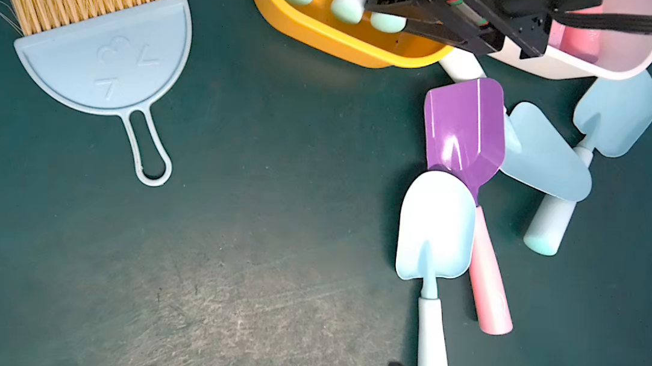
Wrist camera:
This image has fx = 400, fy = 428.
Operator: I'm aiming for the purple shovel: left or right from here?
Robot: right
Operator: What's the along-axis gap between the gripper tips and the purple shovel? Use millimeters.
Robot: 244 mm
